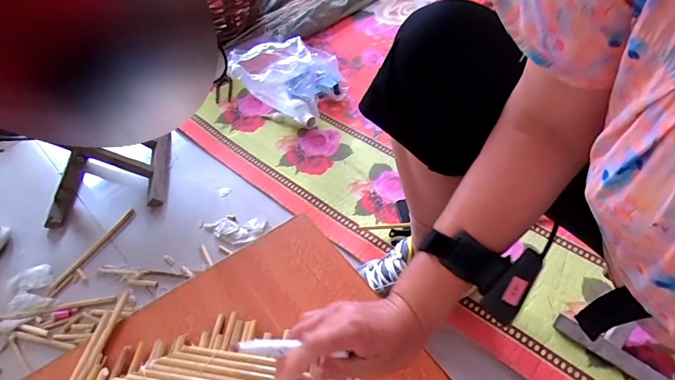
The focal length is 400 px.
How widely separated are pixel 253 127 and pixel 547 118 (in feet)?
2.59

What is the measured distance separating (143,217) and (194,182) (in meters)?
0.13

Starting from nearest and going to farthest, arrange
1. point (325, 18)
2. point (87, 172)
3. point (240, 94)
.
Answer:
point (87, 172)
point (240, 94)
point (325, 18)

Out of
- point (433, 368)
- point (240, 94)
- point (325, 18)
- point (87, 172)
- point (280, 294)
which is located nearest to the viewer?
point (433, 368)

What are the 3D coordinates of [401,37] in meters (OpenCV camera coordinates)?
(0.065, -0.154, 0.401)

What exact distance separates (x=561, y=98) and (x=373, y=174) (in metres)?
0.60

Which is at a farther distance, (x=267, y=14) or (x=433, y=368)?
(x=267, y=14)

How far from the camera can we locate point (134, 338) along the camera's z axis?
0.45 m

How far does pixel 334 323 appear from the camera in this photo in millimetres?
333

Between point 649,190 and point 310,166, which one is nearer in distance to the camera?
point 649,190

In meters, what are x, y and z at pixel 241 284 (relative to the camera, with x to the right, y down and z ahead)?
(-0.118, 0.116, 0.485)

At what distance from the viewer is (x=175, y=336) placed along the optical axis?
0.45 meters

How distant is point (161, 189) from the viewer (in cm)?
86.9

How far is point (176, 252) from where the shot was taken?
802mm

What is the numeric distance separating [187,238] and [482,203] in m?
0.65

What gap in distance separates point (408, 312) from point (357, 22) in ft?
3.73

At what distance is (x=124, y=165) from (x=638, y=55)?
2.956ft

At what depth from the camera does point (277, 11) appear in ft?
4.38

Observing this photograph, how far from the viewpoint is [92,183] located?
84.3 cm

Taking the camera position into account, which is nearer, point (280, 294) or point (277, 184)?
point (280, 294)

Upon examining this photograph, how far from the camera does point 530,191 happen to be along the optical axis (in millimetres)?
347

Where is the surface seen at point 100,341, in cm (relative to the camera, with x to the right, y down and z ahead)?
(-26.3, 16.9, 44.0)

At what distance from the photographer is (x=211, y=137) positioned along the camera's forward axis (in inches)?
37.41
